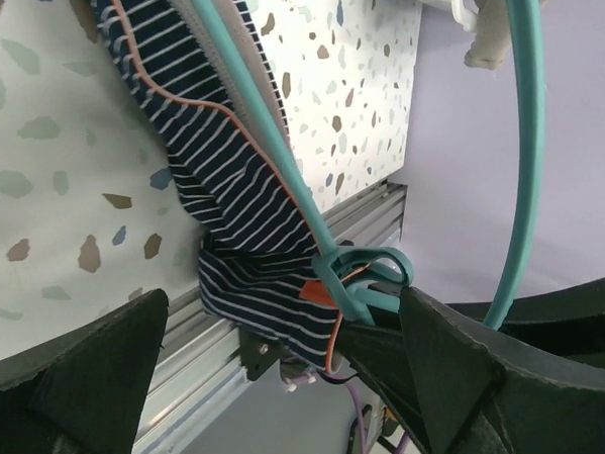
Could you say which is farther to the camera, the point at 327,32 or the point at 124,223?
the point at 327,32

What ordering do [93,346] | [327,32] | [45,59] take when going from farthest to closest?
1. [327,32]
2. [45,59]
3. [93,346]

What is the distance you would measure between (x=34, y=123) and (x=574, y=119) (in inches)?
22.15

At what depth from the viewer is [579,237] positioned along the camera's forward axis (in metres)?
0.52

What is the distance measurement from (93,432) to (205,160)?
124 millimetres

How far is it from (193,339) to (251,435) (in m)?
0.16

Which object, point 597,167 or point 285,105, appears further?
point 597,167

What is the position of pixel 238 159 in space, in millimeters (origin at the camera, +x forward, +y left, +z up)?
(183, 30, 31)

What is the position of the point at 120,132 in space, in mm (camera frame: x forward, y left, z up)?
(206, 95, 49)

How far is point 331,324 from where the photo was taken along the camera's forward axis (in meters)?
0.18

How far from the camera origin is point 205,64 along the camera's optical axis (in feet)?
0.57

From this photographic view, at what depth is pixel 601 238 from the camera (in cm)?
50.8

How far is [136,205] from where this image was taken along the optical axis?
22.5 cm

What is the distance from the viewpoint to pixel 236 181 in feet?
0.62

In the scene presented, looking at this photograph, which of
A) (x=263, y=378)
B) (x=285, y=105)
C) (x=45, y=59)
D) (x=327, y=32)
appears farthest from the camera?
(x=263, y=378)

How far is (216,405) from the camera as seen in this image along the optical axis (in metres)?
0.33

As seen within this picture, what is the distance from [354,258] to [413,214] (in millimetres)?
497

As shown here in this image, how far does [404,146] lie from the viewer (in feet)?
1.96

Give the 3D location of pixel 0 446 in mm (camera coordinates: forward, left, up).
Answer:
(65, 50, -36)

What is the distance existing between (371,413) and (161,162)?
67.2 cm

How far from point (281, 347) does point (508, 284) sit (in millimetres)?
275

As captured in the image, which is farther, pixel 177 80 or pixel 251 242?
pixel 251 242

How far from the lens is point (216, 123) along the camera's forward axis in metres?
0.18
